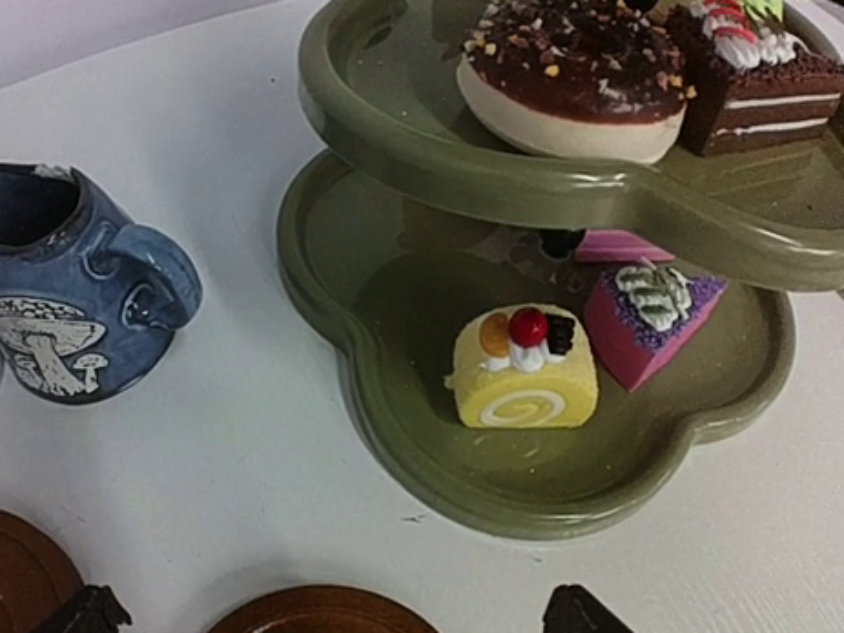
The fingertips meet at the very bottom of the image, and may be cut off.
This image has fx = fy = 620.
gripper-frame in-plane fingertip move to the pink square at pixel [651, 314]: 13.7 cm right, 2.3 cm down.
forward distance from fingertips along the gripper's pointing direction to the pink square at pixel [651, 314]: 16.1 cm.
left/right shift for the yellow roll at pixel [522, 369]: 6.8 cm right.
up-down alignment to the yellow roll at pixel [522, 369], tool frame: 2.9 cm down.
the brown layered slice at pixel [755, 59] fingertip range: 18.0 cm.
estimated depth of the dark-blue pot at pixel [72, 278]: 23.0 cm.
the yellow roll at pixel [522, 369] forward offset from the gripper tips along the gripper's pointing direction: 12.8 cm.
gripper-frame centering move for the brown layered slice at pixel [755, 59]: 12.1 cm right, 9.1 cm up.
